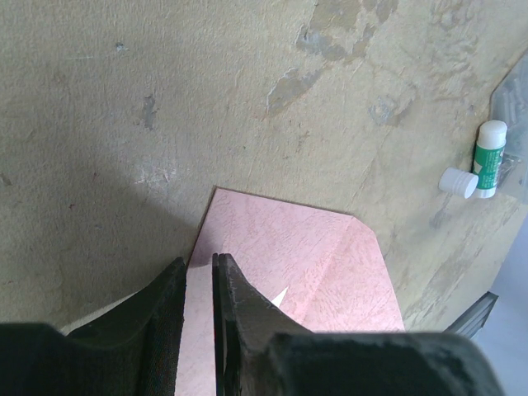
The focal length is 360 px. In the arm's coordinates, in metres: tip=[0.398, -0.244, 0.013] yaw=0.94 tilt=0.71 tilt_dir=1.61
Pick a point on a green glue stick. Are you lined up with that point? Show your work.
Green glue stick: pixel (494, 128)
Where the gripper would land, going straight down: (195, 253)
Gap right in the image ~ 0.276 m
Gap up in the image ~ 0.023 m
Image right, in the arm's axes = (cos(yaw), sin(yaw)) = (cos(0.94), sin(0.94)) = (0.590, 0.808)
Image up, in the arm's axes = (-sin(yaw), cos(yaw)) = (-0.808, 0.590)
Move = gap right * image right + gap up * image up = 0.276 * (0.590, 0.808) + 0.023 * (-0.808, 0.590) = (0.144, 0.237) m
Target = tip + move = (0.398, -0.244) + (0.144, 0.237) = (0.542, -0.007) m
Length of the move = sqrt(0.144**2 + 0.237**2) = 0.277 m
Lined up (within 0.02 m)? 0.277 >= 0.02, so no
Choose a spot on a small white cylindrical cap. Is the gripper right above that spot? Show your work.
Small white cylindrical cap: pixel (457, 181)
Where the gripper would land, going straight down: (195, 253)
Gap right in the image ~ 0.235 m
Gap up in the image ~ -0.013 m (measured parallel to the ground, though from here the point appears above the landing spot)
Image right, in the arm's axes = (cos(yaw), sin(yaw)) = (cos(0.94), sin(0.94)) = (0.590, 0.808)
Image up, in the arm's axes = (-sin(yaw), cos(yaw)) = (-0.808, 0.590)
Move = gap right * image right + gap up * image up = 0.235 * (0.590, 0.808) + (-0.013) * (-0.808, 0.590) = (0.149, 0.182) m
Target = tip + move = (0.398, -0.244) + (0.149, 0.182) = (0.547, -0.062) m
Length of the move = sqrt(0.149**2 + 0.182**2) = 0.235 m
Lined up (within 0.02 m)? 0.235 >= 0.02, so no
